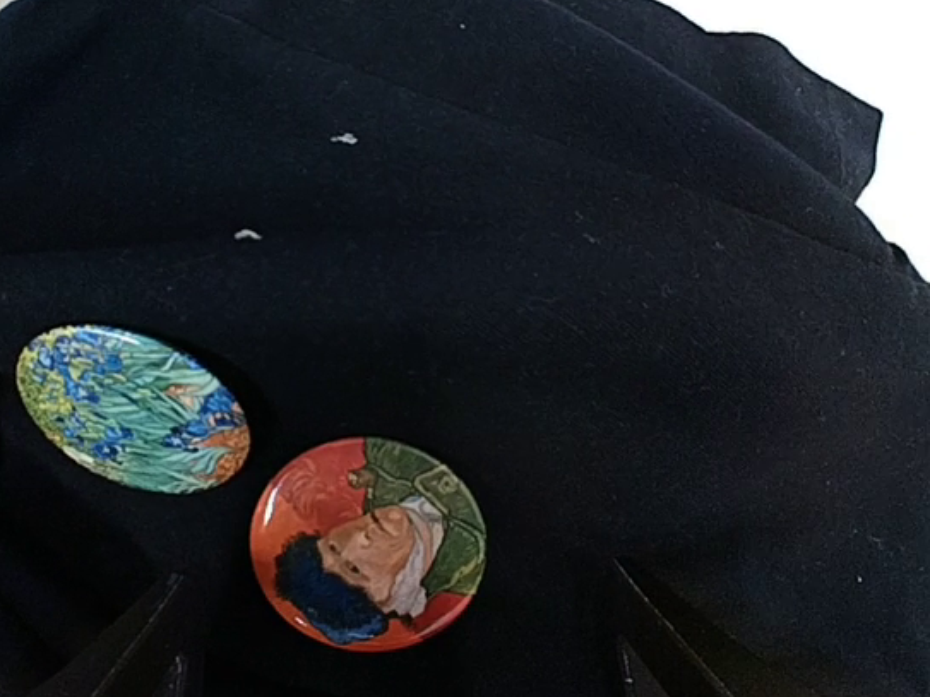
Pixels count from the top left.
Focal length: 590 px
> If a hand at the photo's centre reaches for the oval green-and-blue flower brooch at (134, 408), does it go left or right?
Left
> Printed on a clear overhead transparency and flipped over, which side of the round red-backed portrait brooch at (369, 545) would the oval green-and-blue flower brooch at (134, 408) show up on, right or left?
Right
